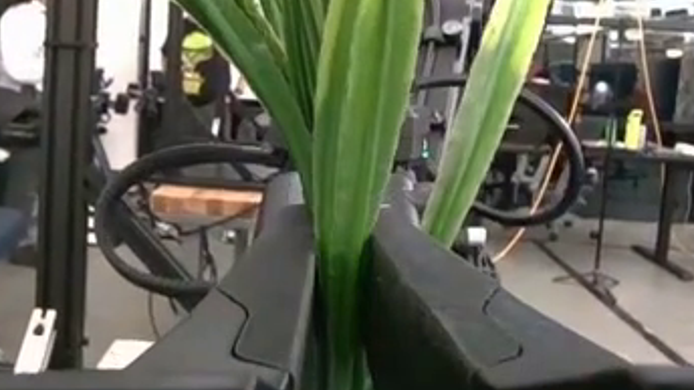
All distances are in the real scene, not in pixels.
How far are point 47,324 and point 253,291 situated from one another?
0.562 metres

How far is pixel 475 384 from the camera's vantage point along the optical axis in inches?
2.53

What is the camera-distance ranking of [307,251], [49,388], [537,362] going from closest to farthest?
1. [49,388]
2. [537,362]
3. [307,251]

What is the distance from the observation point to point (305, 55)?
4.18 inches

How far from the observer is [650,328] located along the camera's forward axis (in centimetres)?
333.8

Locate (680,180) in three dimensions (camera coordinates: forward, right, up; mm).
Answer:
(4452, 2141, 106)

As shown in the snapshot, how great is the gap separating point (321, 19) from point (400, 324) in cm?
5.0

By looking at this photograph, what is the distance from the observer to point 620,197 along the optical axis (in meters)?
4.718

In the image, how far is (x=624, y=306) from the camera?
3.586m

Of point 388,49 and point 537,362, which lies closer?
point 537,362

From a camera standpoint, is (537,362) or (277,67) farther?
(277,67)

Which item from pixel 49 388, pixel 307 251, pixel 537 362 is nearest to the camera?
pixel 49 388

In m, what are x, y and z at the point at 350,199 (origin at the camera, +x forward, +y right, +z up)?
(0.104, 0.000, 0.000)

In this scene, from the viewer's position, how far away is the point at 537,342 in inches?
2.67

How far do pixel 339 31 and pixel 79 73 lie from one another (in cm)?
50.9

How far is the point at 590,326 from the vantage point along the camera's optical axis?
10.838ft

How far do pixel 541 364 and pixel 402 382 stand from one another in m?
0.028

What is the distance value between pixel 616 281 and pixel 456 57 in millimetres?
3904

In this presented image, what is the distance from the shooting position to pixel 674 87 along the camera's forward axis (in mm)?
4733

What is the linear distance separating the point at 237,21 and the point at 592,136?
454.1cm

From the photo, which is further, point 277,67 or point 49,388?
point 277,67

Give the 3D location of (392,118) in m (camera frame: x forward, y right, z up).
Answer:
(0.104, 0.007, 0.012)

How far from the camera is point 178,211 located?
5.448 feet
